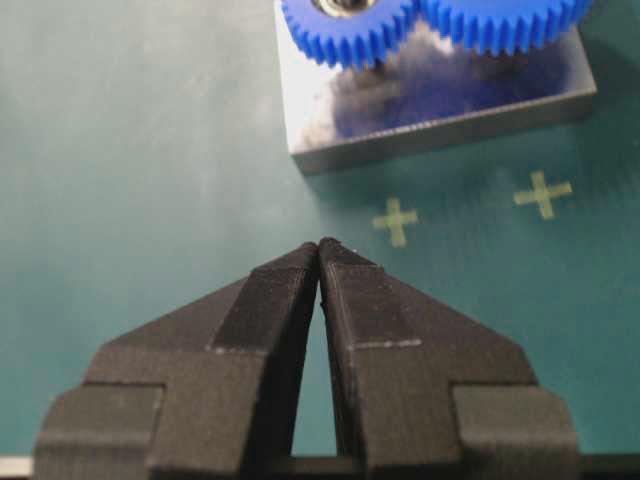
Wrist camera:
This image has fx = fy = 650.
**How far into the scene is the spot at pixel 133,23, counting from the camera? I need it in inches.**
16.6

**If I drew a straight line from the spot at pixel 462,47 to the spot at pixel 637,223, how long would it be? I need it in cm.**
12.3

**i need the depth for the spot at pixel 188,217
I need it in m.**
0.358

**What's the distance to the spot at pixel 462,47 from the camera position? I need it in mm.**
335

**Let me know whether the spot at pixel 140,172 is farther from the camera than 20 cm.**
Yes

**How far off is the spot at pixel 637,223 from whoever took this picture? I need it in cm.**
29.7

